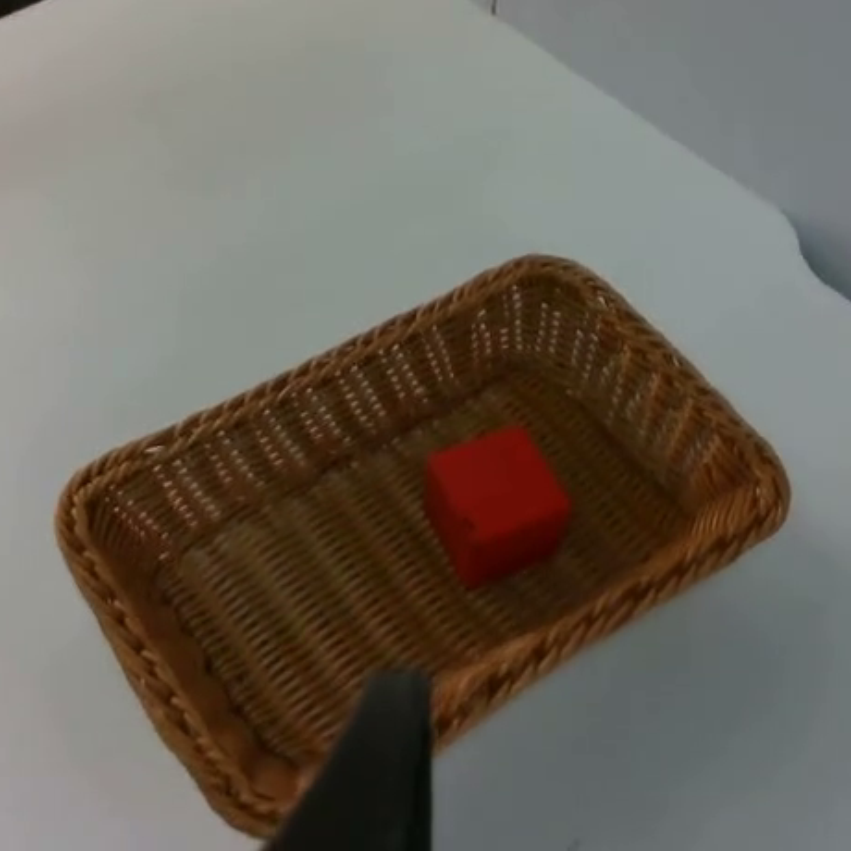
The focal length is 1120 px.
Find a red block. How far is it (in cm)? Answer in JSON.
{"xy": [500, 509], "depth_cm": 48.9}
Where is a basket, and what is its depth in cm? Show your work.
Position in the image: (252, 554)
Endpoints: (128, 674), (703, 381)
Span in pixels = √((703 - 128)² + (674 - 381)²) = 645 px
True span ≈ 29.1 cm
Distance from the camera = focal length × true span / span in pixels = 1120 × 29.1 / 645 = 50.5 cm
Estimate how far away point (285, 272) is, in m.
0.657
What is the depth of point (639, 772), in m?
0.495
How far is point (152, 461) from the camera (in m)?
0.503
